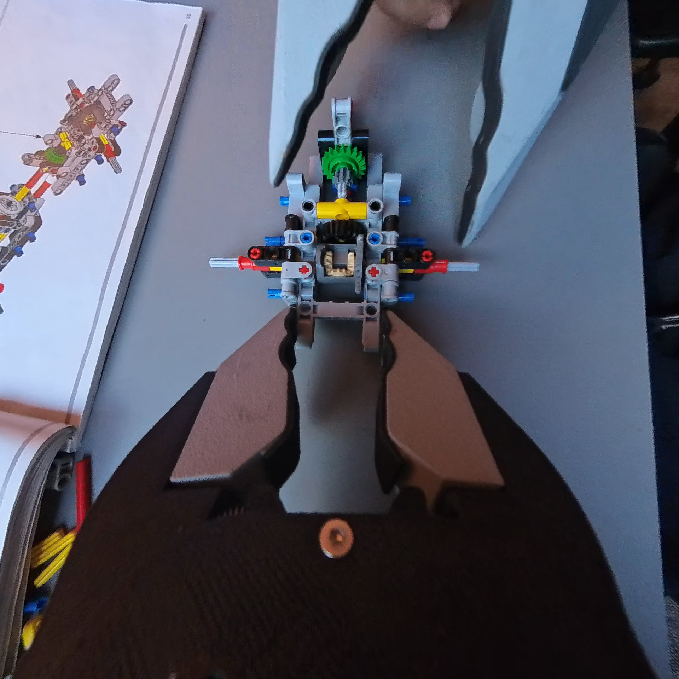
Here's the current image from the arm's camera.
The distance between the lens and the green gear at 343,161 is 13.6 centimeters.
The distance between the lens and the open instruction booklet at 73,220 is 16.0 centimeters.
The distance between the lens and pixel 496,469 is 6.5 centimeters.
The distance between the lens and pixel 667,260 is 18.5 centimeters.
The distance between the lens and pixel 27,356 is 15.0 centimeters.
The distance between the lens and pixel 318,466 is 14.4 centimeters.
